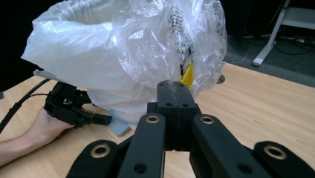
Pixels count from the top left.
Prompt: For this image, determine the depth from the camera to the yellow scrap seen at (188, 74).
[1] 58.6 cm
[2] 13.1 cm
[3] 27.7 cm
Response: 2

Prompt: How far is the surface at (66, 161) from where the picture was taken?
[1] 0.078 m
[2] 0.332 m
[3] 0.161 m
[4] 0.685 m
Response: 2

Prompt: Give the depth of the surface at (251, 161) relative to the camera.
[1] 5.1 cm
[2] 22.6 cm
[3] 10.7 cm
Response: 1

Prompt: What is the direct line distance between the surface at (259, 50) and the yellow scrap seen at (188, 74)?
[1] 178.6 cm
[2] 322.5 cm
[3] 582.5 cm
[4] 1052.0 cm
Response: 1

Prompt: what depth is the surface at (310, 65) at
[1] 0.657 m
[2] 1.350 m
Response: 2

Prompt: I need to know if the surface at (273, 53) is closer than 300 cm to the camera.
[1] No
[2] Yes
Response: 2

